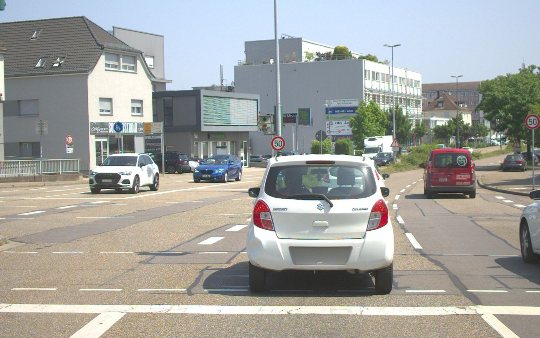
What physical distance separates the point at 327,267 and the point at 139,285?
2.61m

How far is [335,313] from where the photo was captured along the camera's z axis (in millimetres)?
9368

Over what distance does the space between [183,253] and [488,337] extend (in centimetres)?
770

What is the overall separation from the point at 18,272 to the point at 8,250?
2954mm

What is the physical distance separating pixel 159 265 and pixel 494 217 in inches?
488

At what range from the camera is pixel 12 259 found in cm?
1424

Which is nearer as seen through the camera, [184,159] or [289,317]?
[289,317]

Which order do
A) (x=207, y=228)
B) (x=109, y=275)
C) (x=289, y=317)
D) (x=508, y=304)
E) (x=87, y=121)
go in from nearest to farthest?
1. (x=289, y=317)
2. (x=508, y=304)
3. (x=109, y=275)
4. (x=207, y=228)
5. (x=87, y=121)

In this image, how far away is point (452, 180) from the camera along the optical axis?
3348 centimetres

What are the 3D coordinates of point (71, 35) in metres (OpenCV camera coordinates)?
(-15.59, -10.27, 76.54)

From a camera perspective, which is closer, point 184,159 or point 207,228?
point 207,228

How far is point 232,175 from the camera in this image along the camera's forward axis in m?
51.2

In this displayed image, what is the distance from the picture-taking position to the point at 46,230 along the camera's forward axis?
19290mm

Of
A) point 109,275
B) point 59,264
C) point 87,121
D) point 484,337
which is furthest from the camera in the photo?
point 87,121

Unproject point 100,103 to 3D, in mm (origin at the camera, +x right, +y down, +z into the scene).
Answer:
(-12571, -4632, 72229)

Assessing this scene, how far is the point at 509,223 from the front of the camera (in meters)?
21.4

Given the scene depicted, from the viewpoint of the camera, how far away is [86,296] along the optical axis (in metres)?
10.4

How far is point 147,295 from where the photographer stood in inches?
418

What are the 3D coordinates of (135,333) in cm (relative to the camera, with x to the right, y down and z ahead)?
(-115, 145, 836)

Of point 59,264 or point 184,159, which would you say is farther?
point 184,159

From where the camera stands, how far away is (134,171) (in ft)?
124

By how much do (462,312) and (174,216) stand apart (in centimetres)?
1479

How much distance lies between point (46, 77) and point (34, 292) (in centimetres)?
6479
